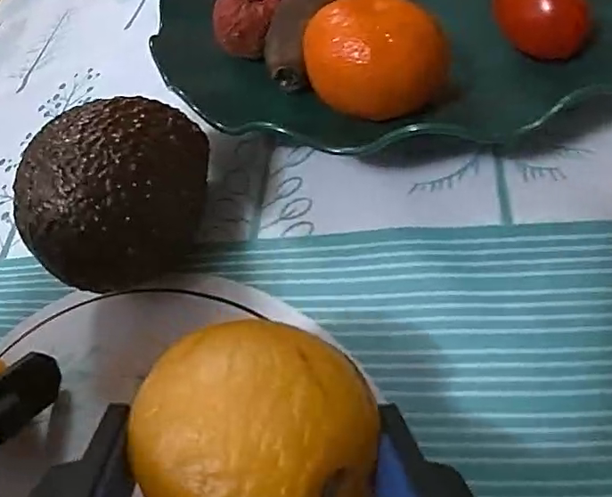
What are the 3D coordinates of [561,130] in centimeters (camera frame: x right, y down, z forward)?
(8.4, -3.9, 16.1)

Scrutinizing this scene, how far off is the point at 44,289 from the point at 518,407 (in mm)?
175

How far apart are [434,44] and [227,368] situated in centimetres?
11.6

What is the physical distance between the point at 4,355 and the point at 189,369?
13.1 centimetres

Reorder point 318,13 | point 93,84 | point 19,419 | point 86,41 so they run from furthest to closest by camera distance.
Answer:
point 86,41 > point 93,84 > point 318,13 > point 19,419

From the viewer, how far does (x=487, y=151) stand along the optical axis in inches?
6.55

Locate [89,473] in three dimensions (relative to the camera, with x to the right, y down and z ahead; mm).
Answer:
(-37, 40, 84)

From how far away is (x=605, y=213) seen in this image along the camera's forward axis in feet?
0.464

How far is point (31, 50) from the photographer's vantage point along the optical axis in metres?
0.345

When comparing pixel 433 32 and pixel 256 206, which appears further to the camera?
pixel 256 206

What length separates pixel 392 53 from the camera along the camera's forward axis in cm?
15.3

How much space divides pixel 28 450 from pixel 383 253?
0.136m

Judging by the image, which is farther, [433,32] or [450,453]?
[433,32]

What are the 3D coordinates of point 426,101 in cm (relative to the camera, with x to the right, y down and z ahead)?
(3.8, -4.6, 16.3)

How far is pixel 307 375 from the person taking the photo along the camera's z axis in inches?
3.93

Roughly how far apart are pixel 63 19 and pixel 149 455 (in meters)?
0.370

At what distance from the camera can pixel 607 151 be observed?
15.1 cm

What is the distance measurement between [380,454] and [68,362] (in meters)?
0.122

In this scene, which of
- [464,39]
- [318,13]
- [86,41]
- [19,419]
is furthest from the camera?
[86,41]

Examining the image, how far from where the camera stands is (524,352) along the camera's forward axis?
13.0 cm

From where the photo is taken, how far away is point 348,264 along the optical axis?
6.33 inches

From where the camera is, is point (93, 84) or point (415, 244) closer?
point (415, 244)

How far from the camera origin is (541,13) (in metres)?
0.155
